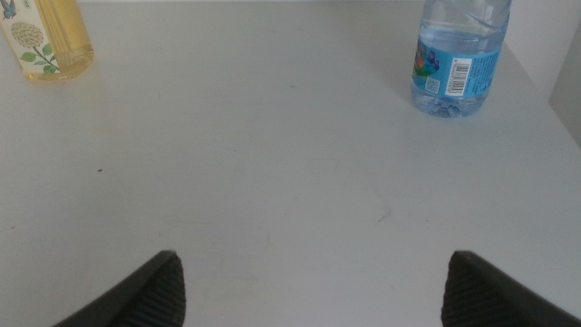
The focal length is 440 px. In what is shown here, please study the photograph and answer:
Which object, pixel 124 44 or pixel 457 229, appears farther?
pixel 124 44

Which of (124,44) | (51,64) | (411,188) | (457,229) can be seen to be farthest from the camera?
(124,44)

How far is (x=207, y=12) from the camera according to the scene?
0.564m

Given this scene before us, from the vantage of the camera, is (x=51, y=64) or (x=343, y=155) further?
(x=51, y=64)

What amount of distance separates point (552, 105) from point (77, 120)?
62.6 cm

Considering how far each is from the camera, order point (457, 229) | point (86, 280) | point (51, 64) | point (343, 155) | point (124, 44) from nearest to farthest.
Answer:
point (86, 280) → point (457, 229) → point (343, 155) → point (51, 64) → point (124, 44)

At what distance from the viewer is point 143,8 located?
575mm

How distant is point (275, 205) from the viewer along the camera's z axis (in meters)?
0.302

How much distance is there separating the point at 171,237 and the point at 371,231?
0.129 m

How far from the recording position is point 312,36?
506mm

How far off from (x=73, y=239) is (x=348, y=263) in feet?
0.575

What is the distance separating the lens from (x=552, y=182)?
0.315 meters

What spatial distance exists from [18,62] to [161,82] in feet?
0.541

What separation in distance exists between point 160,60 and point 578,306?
41.6cm

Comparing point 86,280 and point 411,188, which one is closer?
point 86,280

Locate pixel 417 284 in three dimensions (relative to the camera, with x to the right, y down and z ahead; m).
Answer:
(0.073, 0.070, 0.252)

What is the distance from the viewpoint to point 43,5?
1.271 ft

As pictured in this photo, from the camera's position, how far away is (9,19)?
0.389 metres

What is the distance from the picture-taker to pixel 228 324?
236mm

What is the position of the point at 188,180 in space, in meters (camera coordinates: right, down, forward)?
(-0.075, 0.012, 0.323)

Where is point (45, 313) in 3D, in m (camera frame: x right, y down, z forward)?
(-0.135, 0.083, 0.243)

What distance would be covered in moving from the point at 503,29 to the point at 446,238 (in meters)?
0.161

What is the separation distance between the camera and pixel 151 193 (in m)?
0.313
